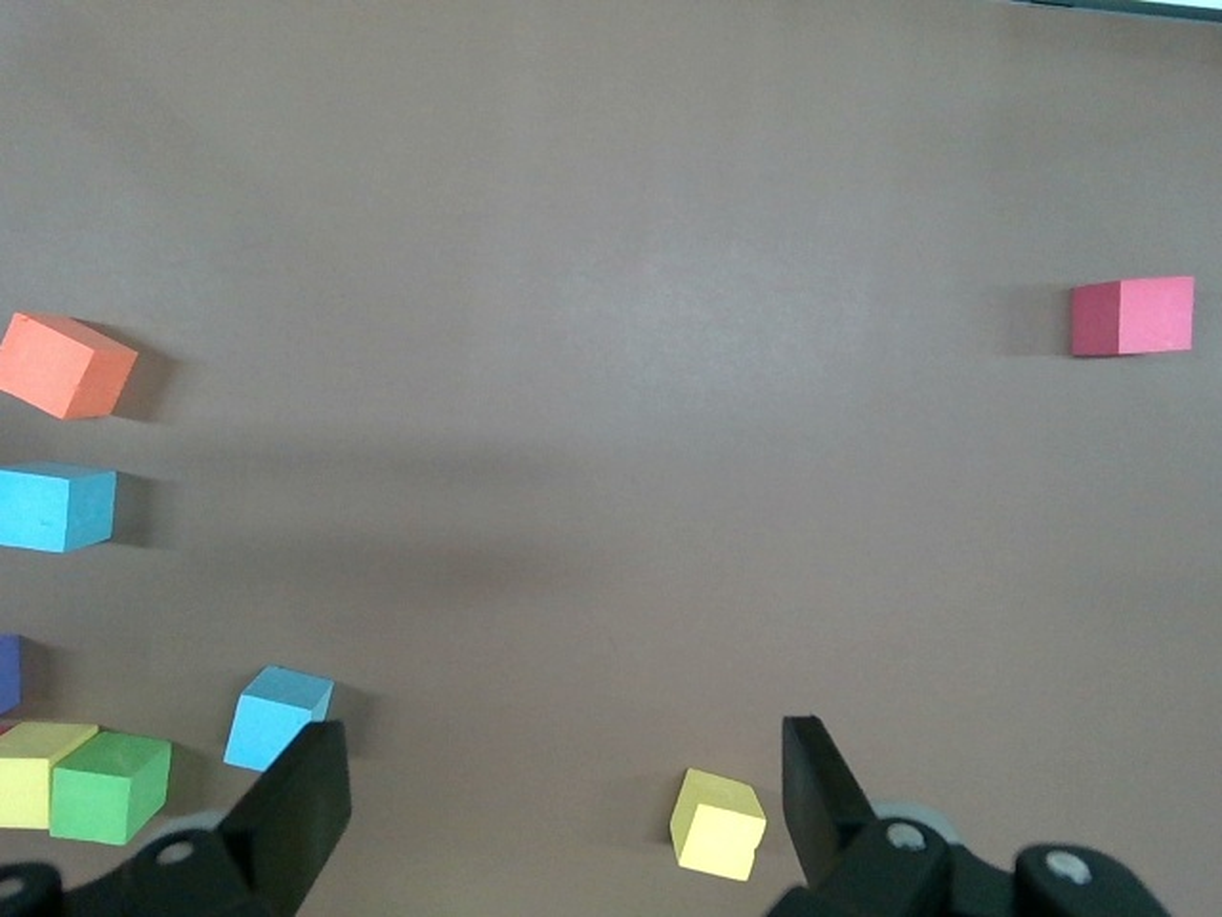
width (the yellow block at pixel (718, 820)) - 7.7 cm
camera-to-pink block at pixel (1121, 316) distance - 58.9 cm
